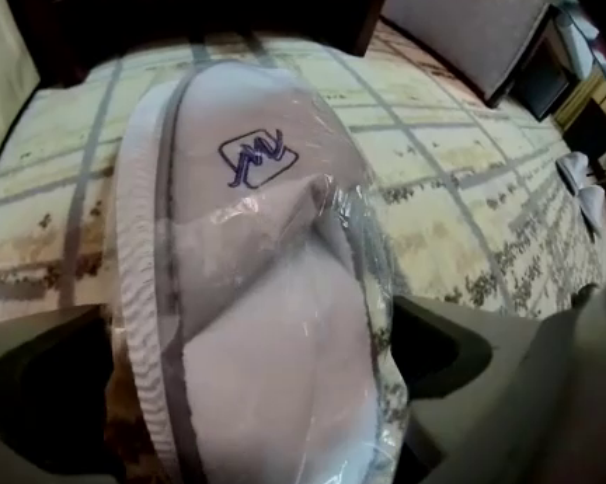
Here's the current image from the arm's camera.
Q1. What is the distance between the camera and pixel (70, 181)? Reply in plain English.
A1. Somewhere near 10.3 centimetres.

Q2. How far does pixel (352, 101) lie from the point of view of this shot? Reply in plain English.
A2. It's about 21.9 centimetres away.

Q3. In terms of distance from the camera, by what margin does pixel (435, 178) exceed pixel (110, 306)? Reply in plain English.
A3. Around 10.4 centimetres, I think.

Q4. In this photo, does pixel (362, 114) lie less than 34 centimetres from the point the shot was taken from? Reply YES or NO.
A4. YES

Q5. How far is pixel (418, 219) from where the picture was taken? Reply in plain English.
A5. Maybe 17.5 centimetres.

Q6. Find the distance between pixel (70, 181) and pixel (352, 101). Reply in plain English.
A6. Just about 30.2 centimetres.

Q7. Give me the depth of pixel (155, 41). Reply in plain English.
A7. It's roughly 19.0 centimetres from the lens.

